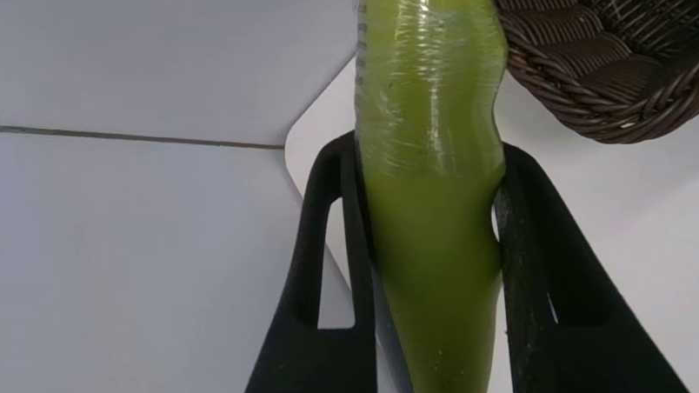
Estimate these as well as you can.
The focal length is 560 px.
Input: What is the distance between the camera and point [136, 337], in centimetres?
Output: 30.4 centimetres.
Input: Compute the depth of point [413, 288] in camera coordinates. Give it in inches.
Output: 4.6 inches.
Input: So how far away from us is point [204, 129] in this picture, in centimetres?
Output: 42.1 centimetres.
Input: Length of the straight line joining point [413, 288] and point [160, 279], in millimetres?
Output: 253 millimetres.
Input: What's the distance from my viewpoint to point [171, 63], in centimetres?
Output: 35.2 centimetres.
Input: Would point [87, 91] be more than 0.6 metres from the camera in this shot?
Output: No.
